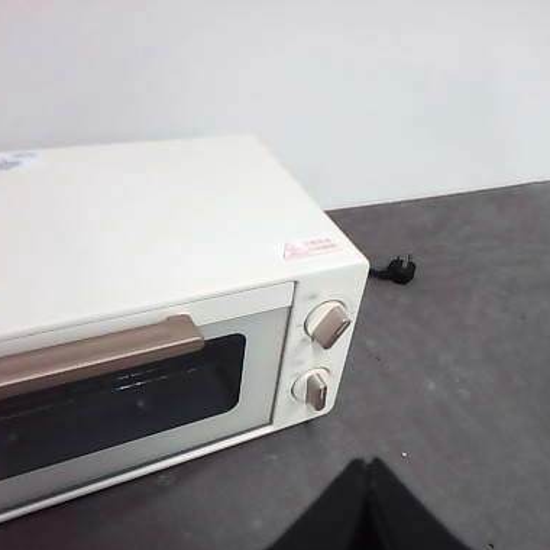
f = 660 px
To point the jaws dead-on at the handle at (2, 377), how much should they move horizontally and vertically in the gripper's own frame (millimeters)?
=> You'd move 200 mm left and 70 mm down.
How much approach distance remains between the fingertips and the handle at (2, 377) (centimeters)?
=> Approx. 22.8 cm.
